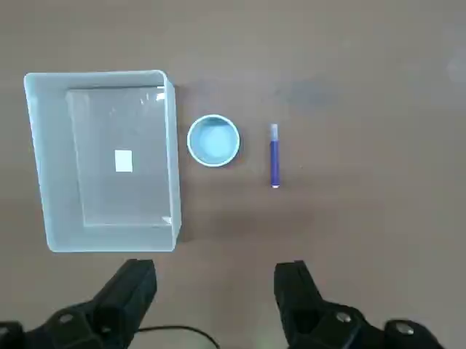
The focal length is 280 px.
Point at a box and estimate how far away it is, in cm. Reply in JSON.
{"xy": [39, 161], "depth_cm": 49.4}
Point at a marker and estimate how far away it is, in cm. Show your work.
Position in the image: (274, 161)
Endpoints: (275, 123), (275, 187)
Size in the image = 187 − 123 = 64 px
Physical size ≈ 13.1 cm
Depth = focal length × physical size / size in the image = 280 × 13.1 / 64 = 57.3 cm
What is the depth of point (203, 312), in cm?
65.0
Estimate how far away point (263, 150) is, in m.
0.582
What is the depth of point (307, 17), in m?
0.536
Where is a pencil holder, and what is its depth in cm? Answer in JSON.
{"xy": [214, 141], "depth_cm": 58.0}
